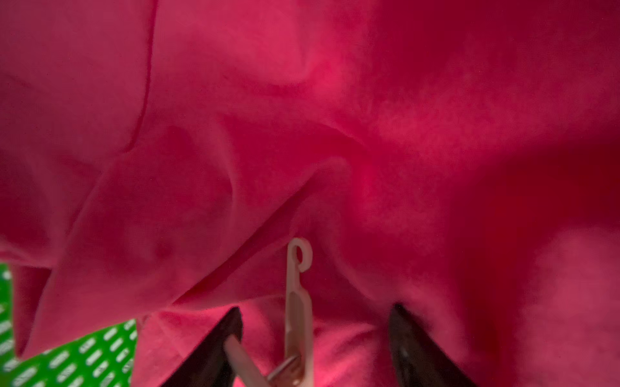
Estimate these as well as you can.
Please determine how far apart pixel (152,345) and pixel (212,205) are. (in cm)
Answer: That's roughly 8.9 centimeters.
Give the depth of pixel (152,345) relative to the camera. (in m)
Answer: Close to 0.121 meters.
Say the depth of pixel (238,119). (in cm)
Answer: Close to 9.8 centimeters.
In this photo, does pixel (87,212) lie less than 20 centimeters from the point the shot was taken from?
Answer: yes
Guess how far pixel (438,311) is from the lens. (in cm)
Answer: Looks like 8.5 centimeters.
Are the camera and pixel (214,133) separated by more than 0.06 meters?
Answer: yes
